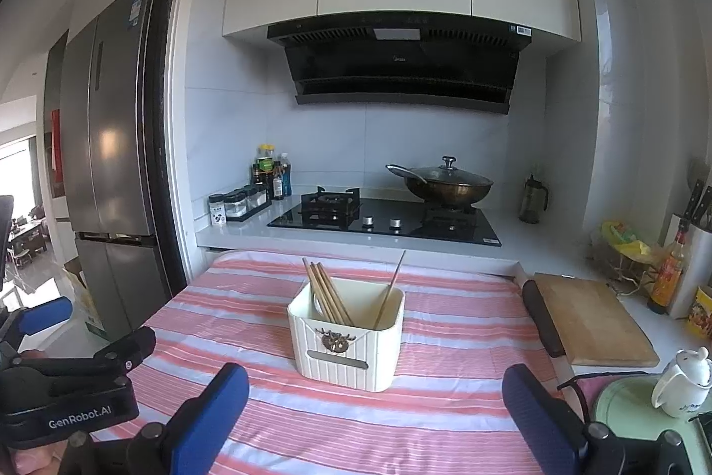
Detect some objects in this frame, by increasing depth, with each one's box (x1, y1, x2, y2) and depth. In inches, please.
1. white plastic basket: [288, 278, 405, 392]; 16.9 in
2. wooden cutting board: [534, 274, 659, 367]; 18.7 in
3. black range hood: [267, 11, 531, 114]; 36.0 in
4. black gas stove: [268, 187, 501, 247]; 42.9 in

